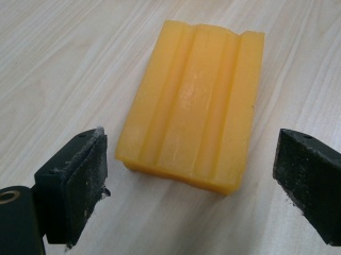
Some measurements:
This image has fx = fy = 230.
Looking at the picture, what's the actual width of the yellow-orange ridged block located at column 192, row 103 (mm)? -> 69 mm or so.
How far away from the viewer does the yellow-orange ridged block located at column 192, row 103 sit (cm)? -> The camera is 13.5 cm from the yellow-orange ridged block located at column 192, row 103.
